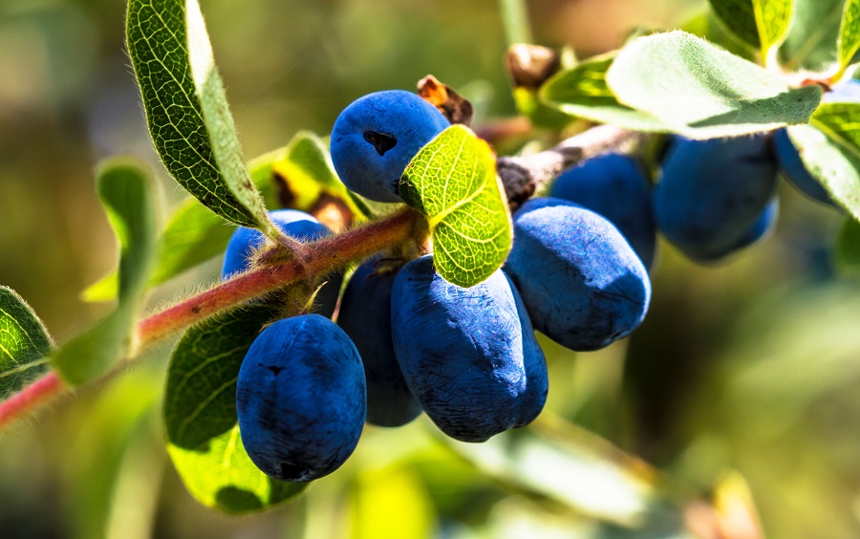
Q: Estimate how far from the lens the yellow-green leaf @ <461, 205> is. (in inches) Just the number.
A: 4.9
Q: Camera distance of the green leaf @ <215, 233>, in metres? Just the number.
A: 0.159
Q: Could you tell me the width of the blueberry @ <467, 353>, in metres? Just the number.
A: 0.012
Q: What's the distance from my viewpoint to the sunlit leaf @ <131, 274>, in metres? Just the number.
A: 0.112
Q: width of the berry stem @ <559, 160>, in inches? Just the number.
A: 0.1
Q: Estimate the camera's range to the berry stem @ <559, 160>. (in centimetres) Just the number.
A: 14.5
